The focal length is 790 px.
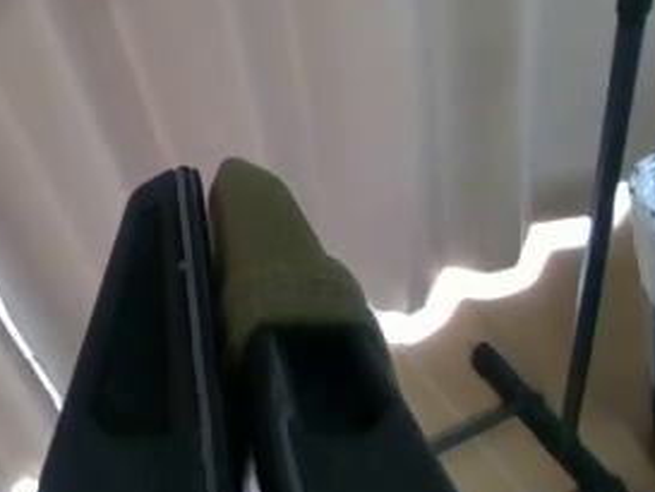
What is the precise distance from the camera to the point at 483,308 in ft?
4.569

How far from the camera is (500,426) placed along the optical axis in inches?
48.66

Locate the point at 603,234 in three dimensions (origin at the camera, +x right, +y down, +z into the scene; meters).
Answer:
(0.277, -0.014, 0.889)

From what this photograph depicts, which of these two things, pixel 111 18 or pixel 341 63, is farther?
pixel 341 63

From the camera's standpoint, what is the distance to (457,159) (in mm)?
1176

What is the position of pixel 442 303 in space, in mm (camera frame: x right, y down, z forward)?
(182, 94, 1374)

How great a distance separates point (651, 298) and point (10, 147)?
0.753m

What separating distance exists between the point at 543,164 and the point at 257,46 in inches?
23.06

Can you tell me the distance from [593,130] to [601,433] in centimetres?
45.0

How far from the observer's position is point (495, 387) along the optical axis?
1.273m

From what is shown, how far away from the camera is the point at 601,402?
4.097 ft

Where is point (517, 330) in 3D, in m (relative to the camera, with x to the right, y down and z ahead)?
(0.295, 0.135, 1.360)

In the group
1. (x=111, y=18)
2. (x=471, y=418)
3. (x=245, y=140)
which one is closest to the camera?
(x=111, y=18)

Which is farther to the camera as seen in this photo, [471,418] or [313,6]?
[471,418]

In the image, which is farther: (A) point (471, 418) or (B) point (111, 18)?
(A) point (471, 418)

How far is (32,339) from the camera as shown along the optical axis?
945 millimetres

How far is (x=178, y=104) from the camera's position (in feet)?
2.840

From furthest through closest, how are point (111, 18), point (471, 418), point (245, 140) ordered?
point (471, 418) > point (245, 140) > point (111, 18)

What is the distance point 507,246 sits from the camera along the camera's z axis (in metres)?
1.352

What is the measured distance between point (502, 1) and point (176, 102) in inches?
17.40

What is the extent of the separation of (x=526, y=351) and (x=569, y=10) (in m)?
0.527

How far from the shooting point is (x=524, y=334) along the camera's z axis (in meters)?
1.354

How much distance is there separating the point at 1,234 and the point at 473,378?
2.575ft
